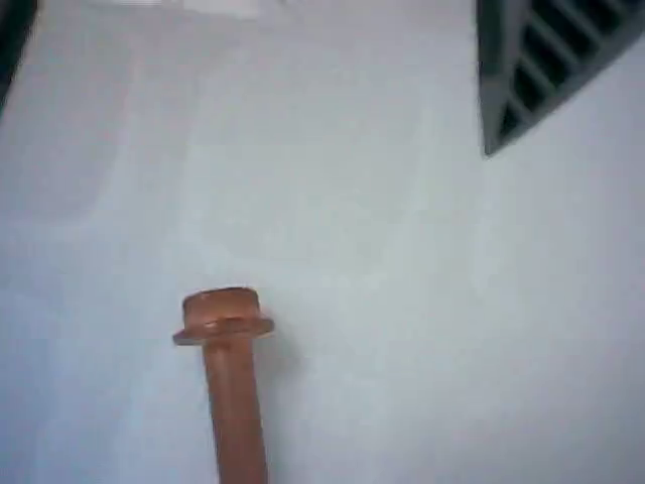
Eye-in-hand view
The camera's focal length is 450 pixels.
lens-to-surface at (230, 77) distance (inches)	8.2
